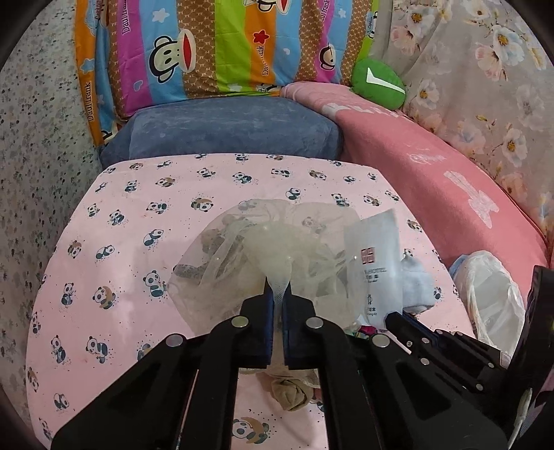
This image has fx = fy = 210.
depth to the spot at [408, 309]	18 centimetres.
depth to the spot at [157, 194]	32 centimetres.
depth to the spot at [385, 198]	40 centimetres.
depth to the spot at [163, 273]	22 centimetres.
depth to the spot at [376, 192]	41 centimetres.
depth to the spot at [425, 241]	32 centimetres.
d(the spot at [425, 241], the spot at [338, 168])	24 centimetres.
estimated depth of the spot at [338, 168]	45 centimetres.
